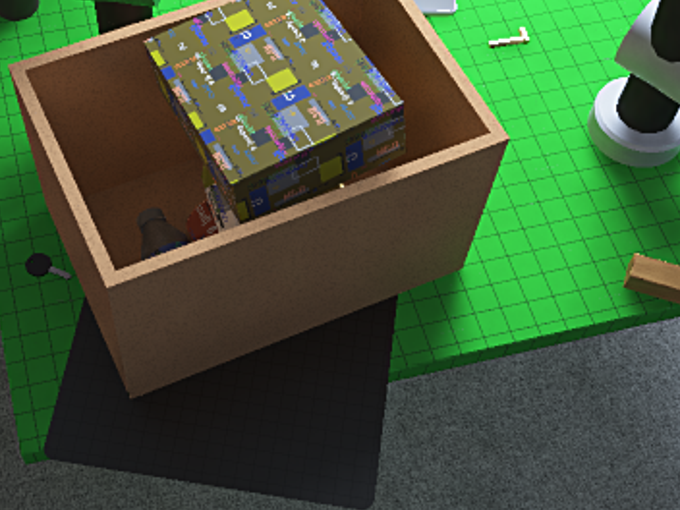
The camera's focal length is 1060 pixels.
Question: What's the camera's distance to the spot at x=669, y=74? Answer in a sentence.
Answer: The photo places the spot at x=669, y=74 at a depth of 1.138 metres.

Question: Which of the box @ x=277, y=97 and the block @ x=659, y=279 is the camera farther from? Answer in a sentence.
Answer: As for the box @ x=277, y=97 and the block @ x=659, y=279, the farther away is the block.

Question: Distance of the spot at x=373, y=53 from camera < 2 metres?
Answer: Yes.

